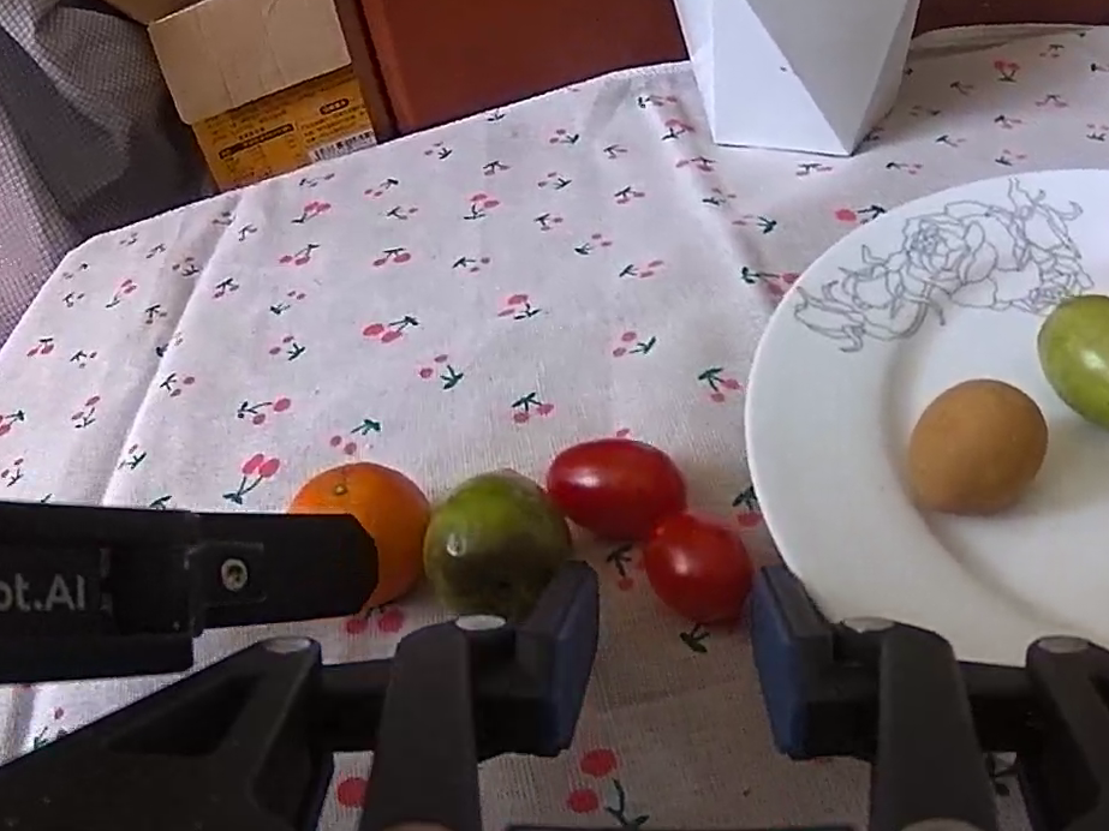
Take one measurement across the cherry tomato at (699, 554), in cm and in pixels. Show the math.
Physical size ~ 1.9 cm
Opposite edges: (679, 615), (711, 520)
Apparent size = sqrt((711 - 679)**2 + (615 - 520)**2) = 100 px
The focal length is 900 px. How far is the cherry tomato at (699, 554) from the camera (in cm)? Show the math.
Distance from the camera = focal length * physical size / apparent size = 900 * 1.9 / 100 = 17.1 cm
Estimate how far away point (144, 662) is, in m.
0.089
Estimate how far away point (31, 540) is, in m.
0.076
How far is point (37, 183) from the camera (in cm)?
39.6
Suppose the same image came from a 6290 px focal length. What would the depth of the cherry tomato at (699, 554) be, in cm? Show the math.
Distance from the camera = focal length * physical size / apparent size = 6290 * 1.9 / 100 = 119.5 cm
